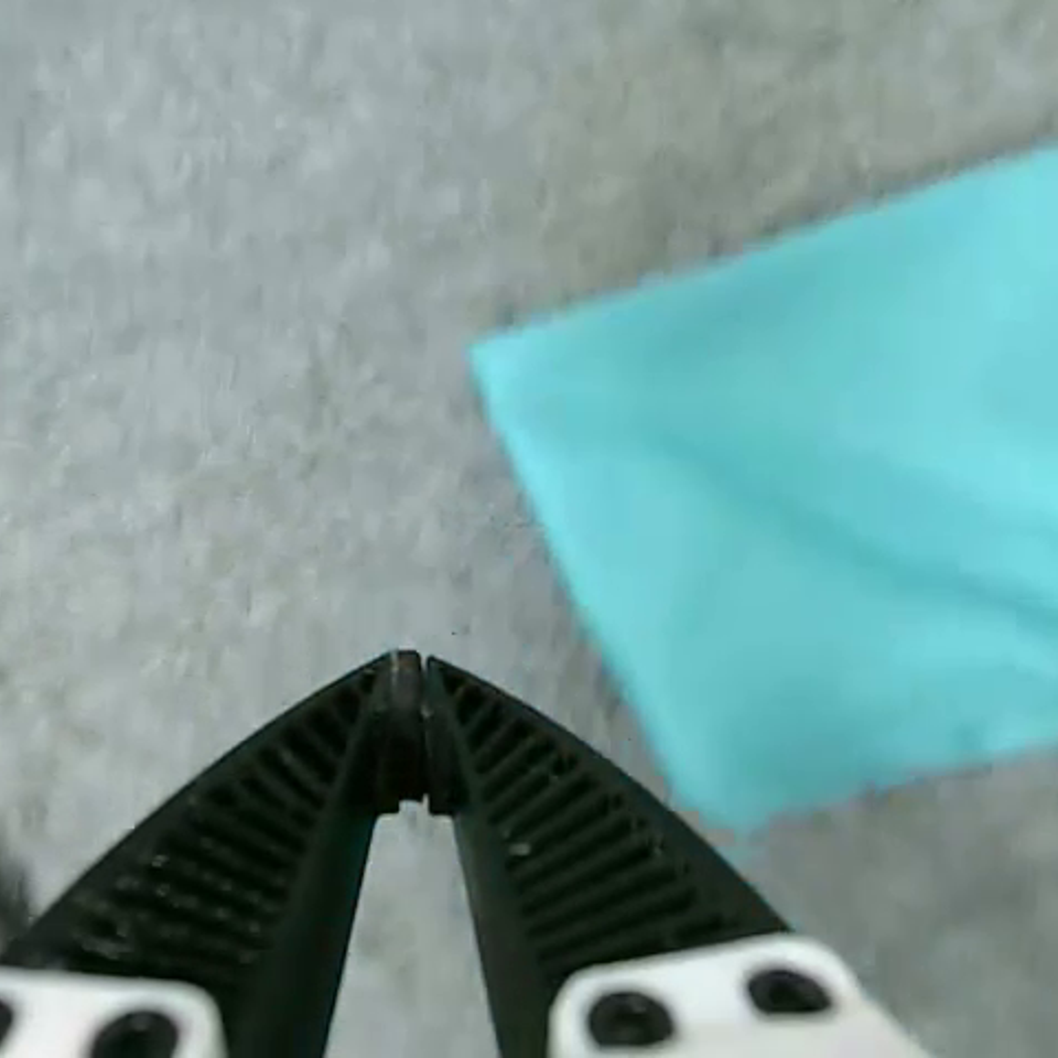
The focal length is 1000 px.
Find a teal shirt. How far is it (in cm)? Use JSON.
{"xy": [882, 463], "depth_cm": 25.0}
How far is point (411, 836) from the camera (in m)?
0.26
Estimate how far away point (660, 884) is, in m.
0.09
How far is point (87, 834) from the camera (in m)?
0.27
